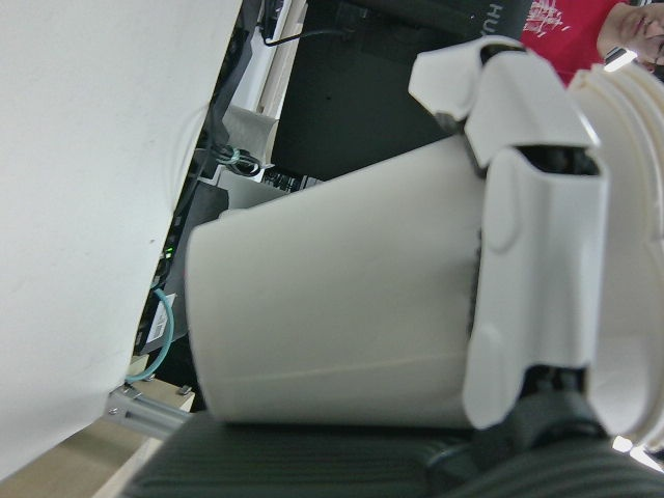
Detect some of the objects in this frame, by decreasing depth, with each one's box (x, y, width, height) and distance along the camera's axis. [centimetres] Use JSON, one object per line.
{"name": "black cable", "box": [260, 0, 16, 42], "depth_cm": 84.9}
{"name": "black electronic device", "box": [272, 0, 259, 181], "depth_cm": 74.6}
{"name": "teal cable", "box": [126, 288, 48, 95], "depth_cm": 70.6}
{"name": "black cable", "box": [213, 145, 49, 31], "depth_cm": 70.0}

